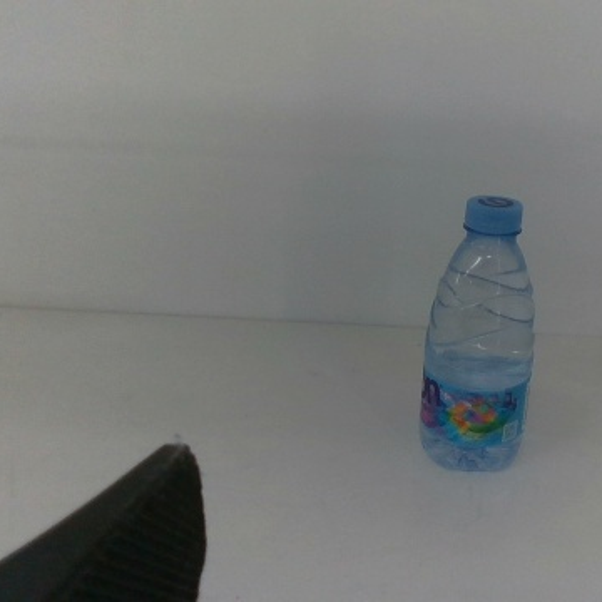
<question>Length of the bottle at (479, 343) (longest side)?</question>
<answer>0.167 m</answer>
